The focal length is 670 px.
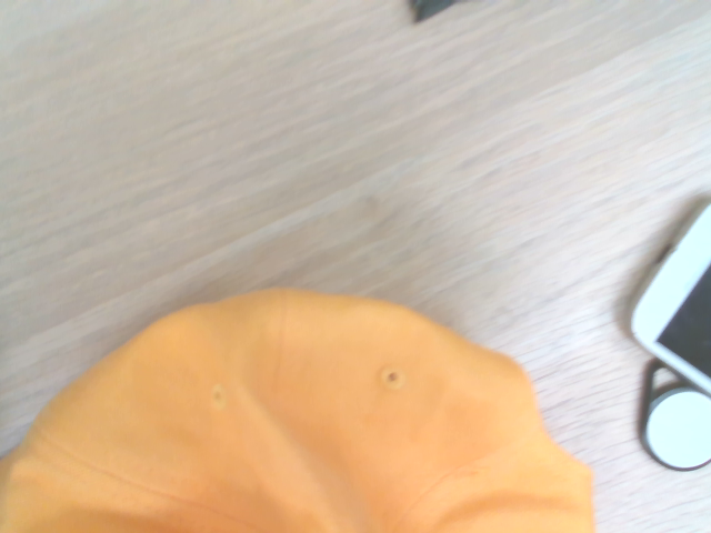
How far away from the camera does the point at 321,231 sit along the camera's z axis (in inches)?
10.67

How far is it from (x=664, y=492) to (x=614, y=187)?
4.86 inches

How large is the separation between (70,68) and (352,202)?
0.12m

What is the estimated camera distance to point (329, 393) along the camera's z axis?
21.7 centimetres

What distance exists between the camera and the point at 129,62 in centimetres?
26.8

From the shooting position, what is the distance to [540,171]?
0.879ft

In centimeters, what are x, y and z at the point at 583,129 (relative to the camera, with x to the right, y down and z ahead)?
(8.9, -5.2, 26.7)

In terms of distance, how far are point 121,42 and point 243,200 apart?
0.08m

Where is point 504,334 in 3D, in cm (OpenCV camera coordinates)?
(5.9, 3.0, 27.0)

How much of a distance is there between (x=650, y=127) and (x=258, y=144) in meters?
0.15

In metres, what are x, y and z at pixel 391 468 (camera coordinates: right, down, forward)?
(0.011, 0.067, 0.217)

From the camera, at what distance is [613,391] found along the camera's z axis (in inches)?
10.72

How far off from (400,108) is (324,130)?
3.1 cm

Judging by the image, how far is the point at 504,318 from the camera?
10.62 inches

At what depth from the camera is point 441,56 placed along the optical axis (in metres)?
0.27

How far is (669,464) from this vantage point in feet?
0.89

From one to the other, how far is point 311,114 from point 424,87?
4.6 centimetres

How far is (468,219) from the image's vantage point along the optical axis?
27.0cm
